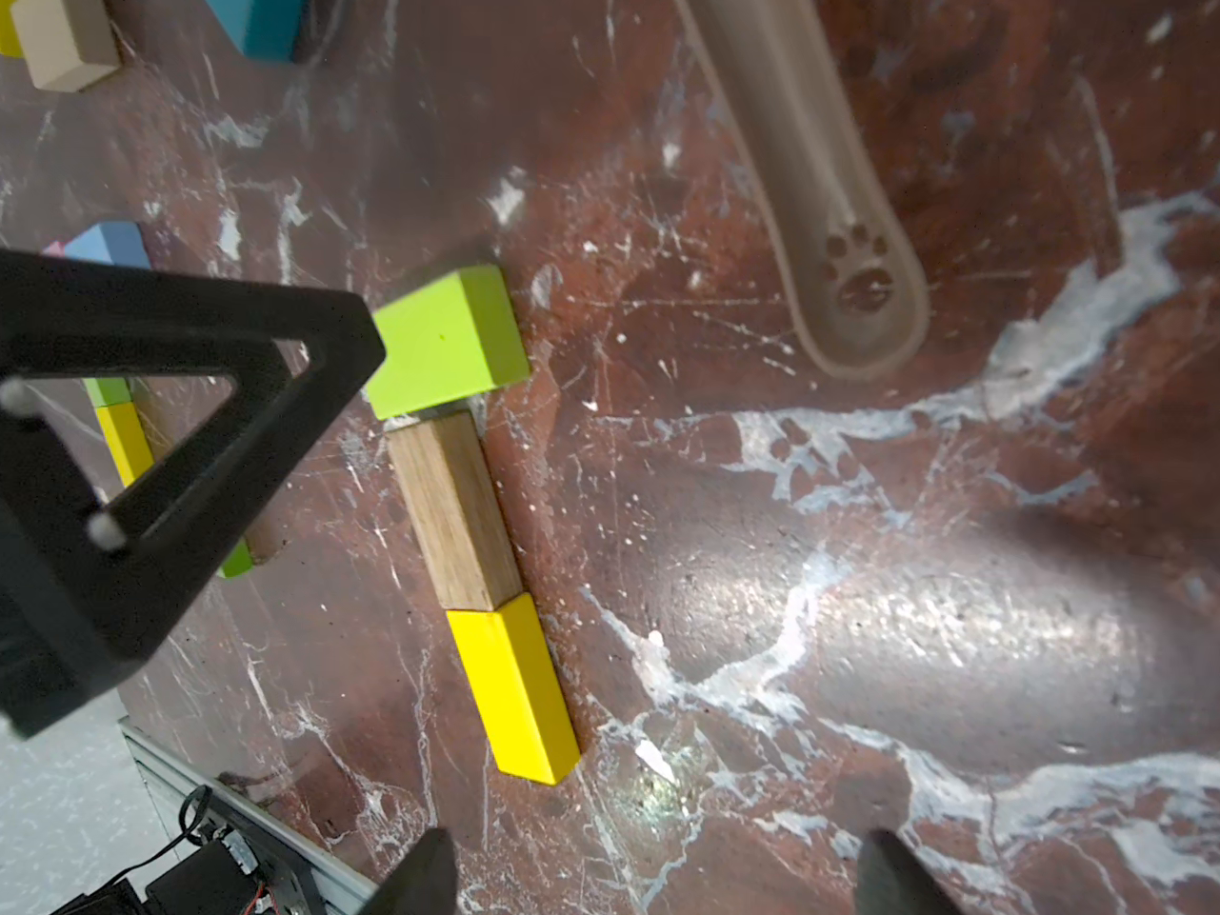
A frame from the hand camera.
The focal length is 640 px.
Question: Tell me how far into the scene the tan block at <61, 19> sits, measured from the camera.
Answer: I'd say 9.9 in.

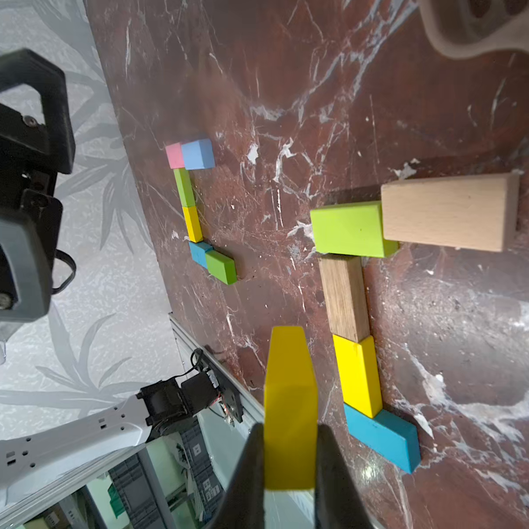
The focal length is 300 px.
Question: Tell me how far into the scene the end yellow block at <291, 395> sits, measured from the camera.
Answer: I'd say 3.3 in.

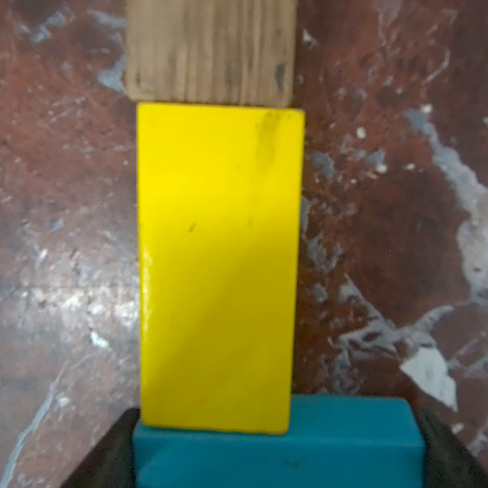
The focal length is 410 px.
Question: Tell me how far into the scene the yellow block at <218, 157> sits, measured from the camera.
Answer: I'd say 2.9 in.

